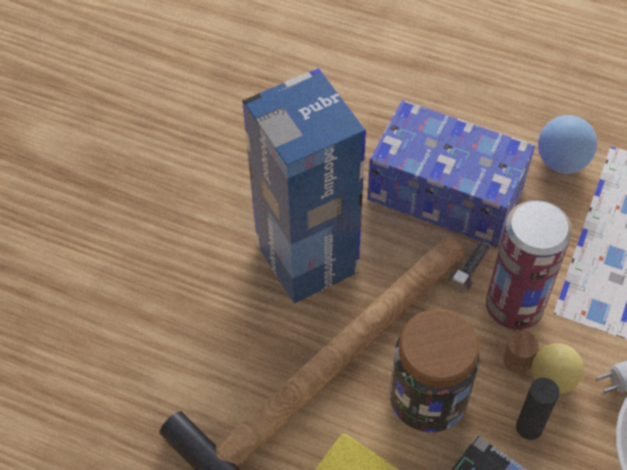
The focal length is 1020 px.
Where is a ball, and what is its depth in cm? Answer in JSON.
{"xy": [567, 144], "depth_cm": 97.5}
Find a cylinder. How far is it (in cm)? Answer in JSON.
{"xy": [520, 352], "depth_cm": 87.8}
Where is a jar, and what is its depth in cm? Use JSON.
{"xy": [434, 370], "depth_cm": 78.8}
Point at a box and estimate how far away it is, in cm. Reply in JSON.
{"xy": [306, 182], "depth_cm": 79.5}
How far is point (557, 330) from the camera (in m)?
0.922
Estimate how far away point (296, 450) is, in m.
0.861
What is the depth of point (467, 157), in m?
0.948
